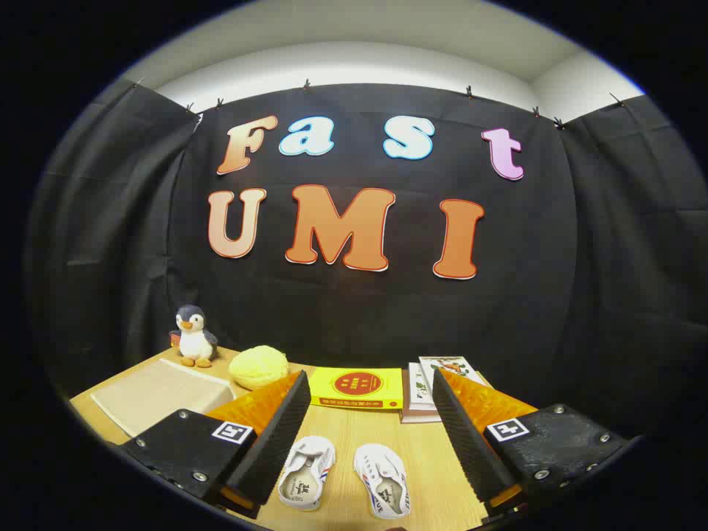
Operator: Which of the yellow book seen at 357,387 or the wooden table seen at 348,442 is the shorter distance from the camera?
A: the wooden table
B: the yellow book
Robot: A
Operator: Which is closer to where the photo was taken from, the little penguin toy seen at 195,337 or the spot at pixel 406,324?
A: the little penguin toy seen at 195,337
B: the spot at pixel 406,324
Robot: A
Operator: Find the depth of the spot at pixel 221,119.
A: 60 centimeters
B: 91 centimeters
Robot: B
